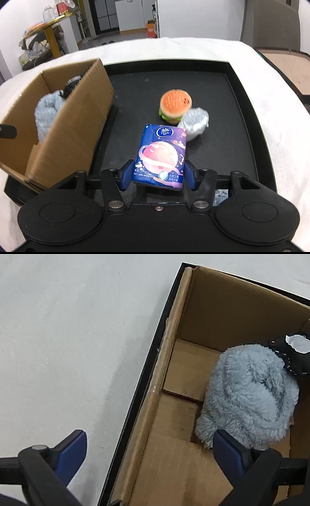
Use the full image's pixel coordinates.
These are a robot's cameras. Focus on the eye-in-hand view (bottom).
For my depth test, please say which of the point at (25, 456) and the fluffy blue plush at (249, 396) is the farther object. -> the fluffy blue plush at (249, 396)
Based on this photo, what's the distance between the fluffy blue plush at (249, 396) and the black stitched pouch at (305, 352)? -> 6.6 cm
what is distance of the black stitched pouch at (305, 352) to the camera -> 19.9 cm
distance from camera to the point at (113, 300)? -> 33.1 cm
